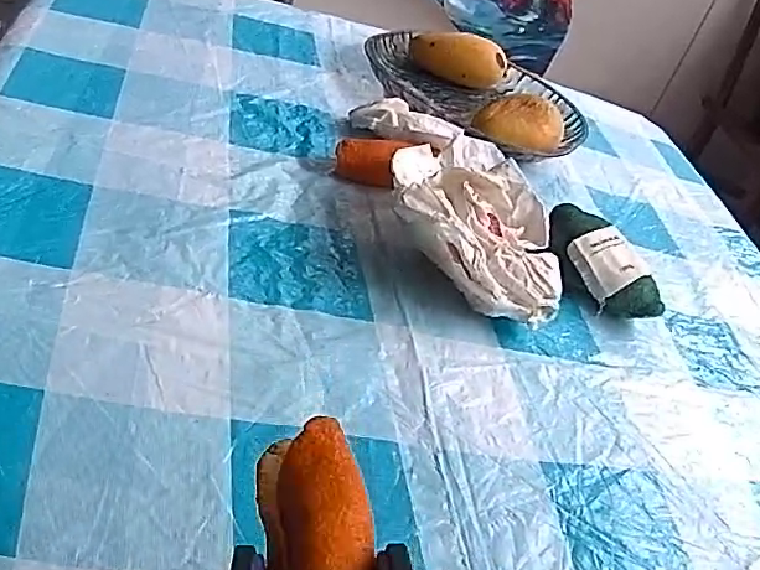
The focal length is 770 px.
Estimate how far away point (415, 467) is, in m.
0.236
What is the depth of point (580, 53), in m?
1.328
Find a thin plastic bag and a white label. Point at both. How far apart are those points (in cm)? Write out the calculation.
Thin plastic bag: at (476, 218), depth ≈ 29.3 cm
White label: at (608, 257), depth ≈ 32.9 cm
Offset in the image plane ≈ 7.1 cm
Depth offset = 32.9 - 29.3 = 3.6 cm
Total distance = sqrt(offset in the image plane^2 + depth offset^2) = sqrt(7.1^2 + 3.6^2) = 8.0 cm
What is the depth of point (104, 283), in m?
0.251
